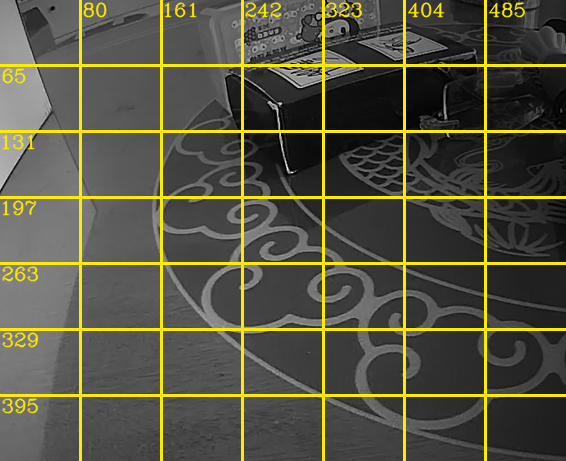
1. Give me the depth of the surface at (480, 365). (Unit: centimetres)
12.3 cm.
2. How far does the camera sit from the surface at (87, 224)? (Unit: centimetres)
21.1 cm.
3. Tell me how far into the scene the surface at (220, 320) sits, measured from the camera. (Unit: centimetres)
15.3 cm.
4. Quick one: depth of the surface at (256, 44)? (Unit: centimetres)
23.0 cm.
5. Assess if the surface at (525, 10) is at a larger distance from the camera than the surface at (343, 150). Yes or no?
Yes.
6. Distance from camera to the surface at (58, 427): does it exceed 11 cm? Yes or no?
Yes.
